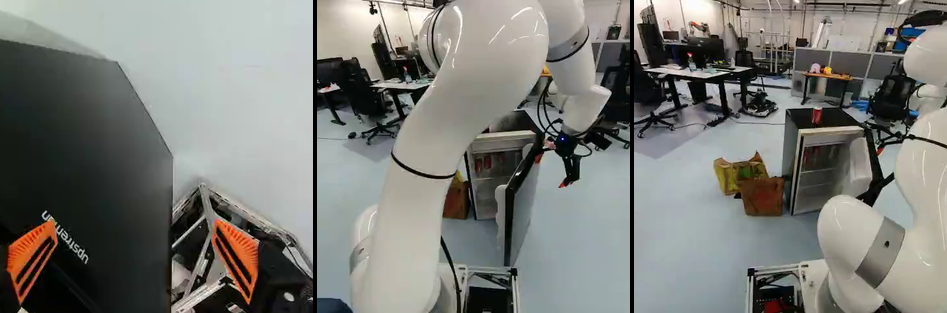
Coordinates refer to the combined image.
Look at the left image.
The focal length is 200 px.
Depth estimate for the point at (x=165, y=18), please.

Approximately 76.6 cm.

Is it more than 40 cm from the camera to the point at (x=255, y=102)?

Yes.

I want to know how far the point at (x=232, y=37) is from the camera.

Approximately 77.5 cm.

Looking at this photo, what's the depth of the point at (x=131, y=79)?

Approximately 83.6 cm.

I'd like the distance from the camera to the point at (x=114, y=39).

Approximately 79.6 cm.

